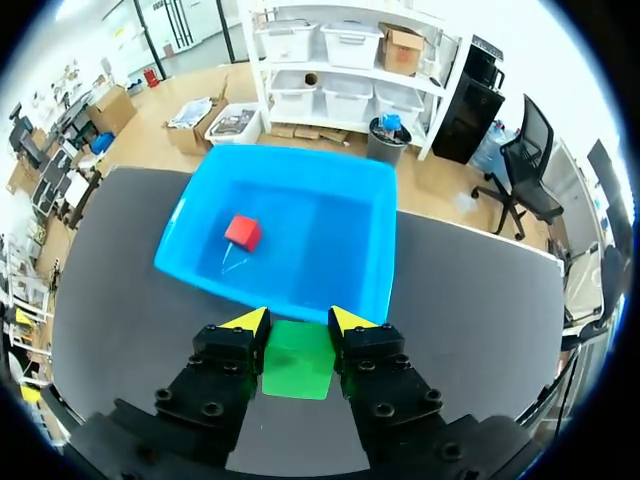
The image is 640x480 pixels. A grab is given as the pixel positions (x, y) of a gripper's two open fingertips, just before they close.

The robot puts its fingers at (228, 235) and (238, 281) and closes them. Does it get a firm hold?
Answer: No

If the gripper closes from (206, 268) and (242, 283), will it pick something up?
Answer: No

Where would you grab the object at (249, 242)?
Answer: [[222, 226], [272, 253]]

